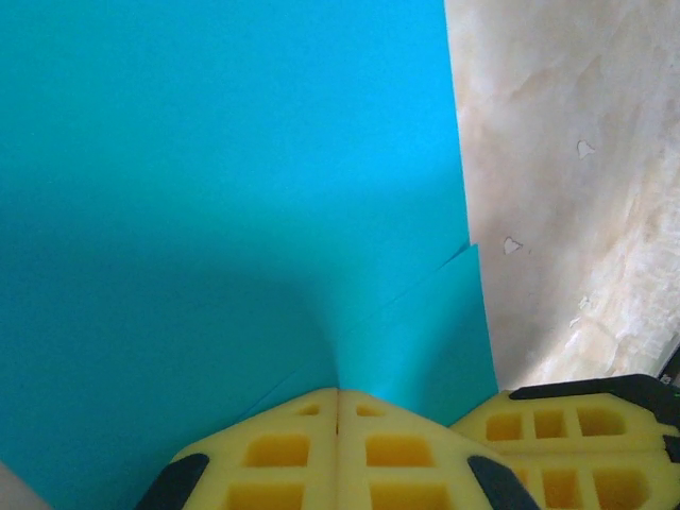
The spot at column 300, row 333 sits 3 in from the camera.
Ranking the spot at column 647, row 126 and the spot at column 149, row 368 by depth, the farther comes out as the spot at column 647, row 126.
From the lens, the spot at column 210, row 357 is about 3 in away.
